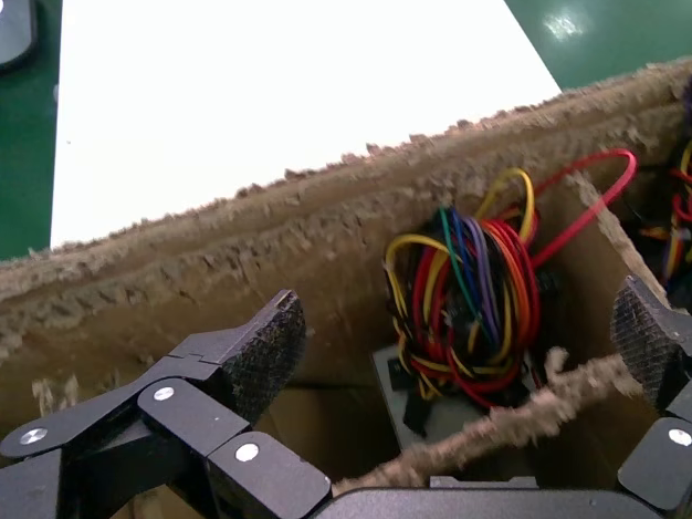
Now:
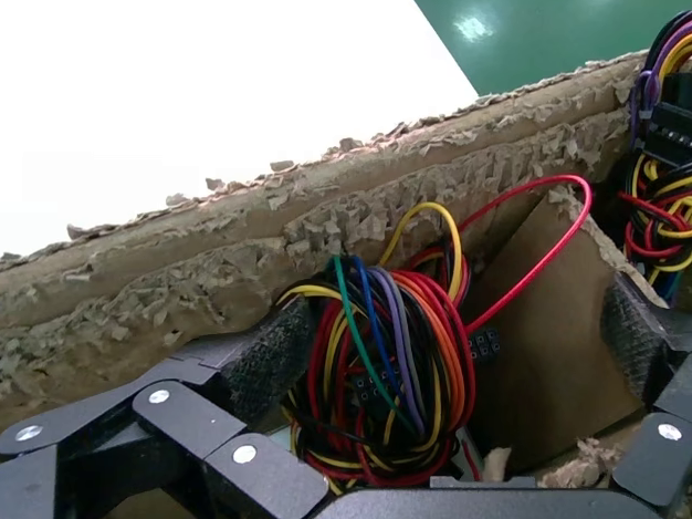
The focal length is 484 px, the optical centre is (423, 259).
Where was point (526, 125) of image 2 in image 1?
[596, 115]
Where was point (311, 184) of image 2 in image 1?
[437, 151]
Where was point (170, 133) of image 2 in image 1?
[291, 121]
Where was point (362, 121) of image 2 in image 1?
[454, 114]
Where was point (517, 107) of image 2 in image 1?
[590, 101]
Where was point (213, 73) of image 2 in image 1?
[328, 70]
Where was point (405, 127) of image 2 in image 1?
[505, 114]
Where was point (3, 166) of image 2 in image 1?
[164, 146]
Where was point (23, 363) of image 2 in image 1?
[251, 258]
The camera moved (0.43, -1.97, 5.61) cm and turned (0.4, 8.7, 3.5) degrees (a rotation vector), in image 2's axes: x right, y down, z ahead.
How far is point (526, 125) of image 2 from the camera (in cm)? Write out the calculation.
Match in image 1: (596, 115)
Lens distortion: small
Without the rotation = (596, 115) rotated by (-0.4, -8.7, -3.5) degrees = (508, 117)
Shift in x = 508 - 526 = -18 px
Pixels from centre = 508 - 423 = 85 px
Depth = (focal length · move right - pixels from centre · move ahead) / shift = (484 · 0.43 - 85 · 5.61) / (-18) = (208.12 - 476.85) / (-18) = -268.73 / (-18) = 14.9 cm
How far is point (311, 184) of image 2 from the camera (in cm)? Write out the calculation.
Match in image 1: (437, 151)
Lens distortion: small
Without the rotation = (437, 151) rotated by (-0.4, -8.7, -3.5) degrees = (357, 155)
Shift in x = 357 - 311 = 46 px
Pixels from centre = 357 - 423 = -66 px
Depth = (focal length · move right - pixels from centre · move ahead) / shift = (484 · 0.43 - (-66) · 5.61) / 46 = (208.12 - (-370.26)) / 46 = 578.38 / 46 = 12.6 cm
